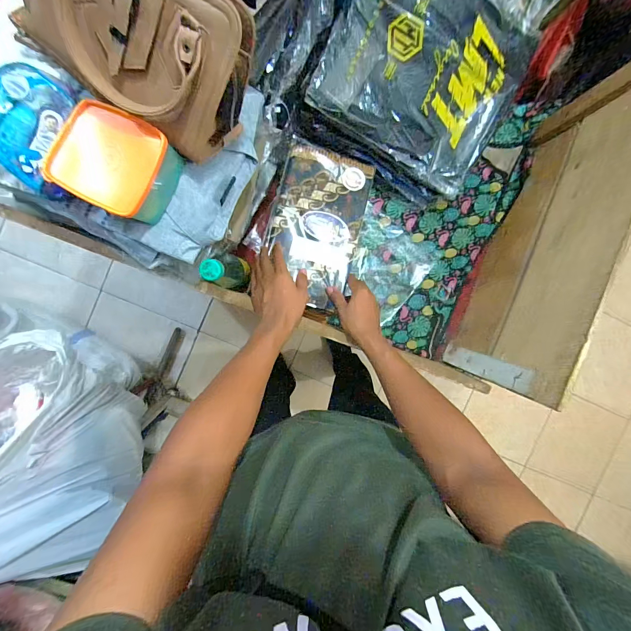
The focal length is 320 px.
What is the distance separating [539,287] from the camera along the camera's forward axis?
0.581 m

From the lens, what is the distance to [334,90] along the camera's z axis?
57.0 centimetres

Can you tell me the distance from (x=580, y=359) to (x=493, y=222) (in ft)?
1.348

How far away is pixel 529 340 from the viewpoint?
1.831ft

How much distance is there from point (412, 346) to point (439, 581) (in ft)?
1.860

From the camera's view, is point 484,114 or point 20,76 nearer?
point 20,76

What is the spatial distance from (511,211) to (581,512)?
1.963 feet

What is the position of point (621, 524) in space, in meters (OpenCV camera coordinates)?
(0.320, 0.219, 0.338)

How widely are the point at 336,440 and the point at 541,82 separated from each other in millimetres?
1008

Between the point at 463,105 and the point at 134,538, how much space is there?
2.489 ft

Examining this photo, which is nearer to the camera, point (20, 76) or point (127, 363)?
point (20, 76)

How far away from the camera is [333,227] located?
0.635 meters

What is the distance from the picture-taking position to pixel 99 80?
0.367 m

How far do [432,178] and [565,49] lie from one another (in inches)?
20.62

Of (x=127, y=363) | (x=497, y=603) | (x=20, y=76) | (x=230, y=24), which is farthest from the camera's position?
(x=127, y=363)

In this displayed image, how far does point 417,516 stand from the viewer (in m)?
0.280

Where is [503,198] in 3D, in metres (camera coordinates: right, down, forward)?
(0.436, -0.271, 0.749)

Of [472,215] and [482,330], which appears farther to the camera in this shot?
[472,215]

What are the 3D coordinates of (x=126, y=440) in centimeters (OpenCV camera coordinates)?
(-38.6, 25.5, 66.1)

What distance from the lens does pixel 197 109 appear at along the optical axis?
1.205 ft

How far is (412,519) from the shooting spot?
0.902ft

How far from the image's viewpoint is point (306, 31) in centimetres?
51.8

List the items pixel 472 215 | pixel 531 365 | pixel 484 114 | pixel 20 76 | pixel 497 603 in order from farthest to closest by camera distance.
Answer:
pixel 472 215
pixel 484 114
pixel 531 365
pixel 20 76
pixel 497 603
